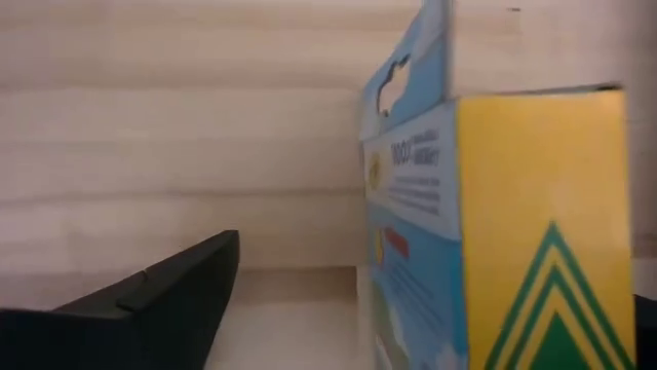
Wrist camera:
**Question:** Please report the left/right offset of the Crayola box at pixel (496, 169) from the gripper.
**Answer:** Right: 1.4 centimetres.

